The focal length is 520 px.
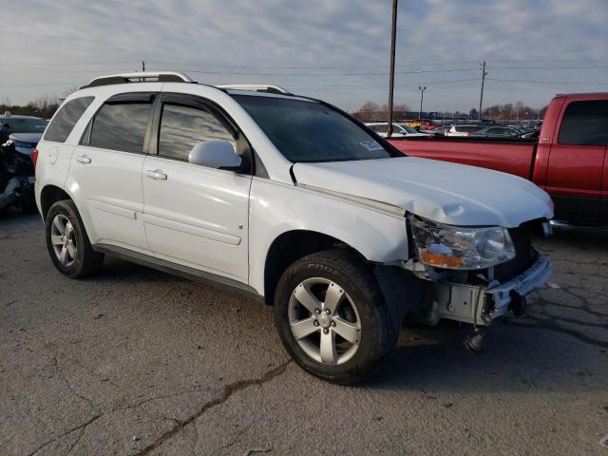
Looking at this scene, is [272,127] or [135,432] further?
[272,127]

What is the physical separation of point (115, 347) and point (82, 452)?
1187mm

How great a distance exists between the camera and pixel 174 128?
158 inches

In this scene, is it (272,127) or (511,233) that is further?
(272,127)

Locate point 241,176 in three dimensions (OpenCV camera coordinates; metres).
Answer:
(-0.41, -0.34, 3.44)

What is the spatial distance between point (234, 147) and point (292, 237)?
0.77 metres

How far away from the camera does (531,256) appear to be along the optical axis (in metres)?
3.55

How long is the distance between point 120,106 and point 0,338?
209 centimetres

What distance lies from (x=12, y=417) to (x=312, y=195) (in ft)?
6.61

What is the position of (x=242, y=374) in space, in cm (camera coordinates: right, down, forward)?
(-38, 91, 321)

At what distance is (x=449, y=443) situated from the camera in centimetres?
255

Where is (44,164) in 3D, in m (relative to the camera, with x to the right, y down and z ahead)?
(-2.52, -0.61, 5.04)

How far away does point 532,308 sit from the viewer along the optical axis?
442 cm

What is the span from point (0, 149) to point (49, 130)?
13.9ft

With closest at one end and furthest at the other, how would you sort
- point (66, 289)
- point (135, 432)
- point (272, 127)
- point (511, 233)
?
point (135, 432) → point (511, 233) → point (272, 127) → point (66, 289)

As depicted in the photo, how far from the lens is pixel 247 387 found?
3.06 metres

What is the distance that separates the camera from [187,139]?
3881 mm

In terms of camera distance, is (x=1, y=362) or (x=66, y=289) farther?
(x=66, y=289)

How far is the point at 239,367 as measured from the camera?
3.31 m

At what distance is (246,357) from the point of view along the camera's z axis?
11.3ft

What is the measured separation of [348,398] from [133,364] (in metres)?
1.39

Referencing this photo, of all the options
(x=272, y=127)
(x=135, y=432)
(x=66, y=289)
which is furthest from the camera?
(x=66, y=289)

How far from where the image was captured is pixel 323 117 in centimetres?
435
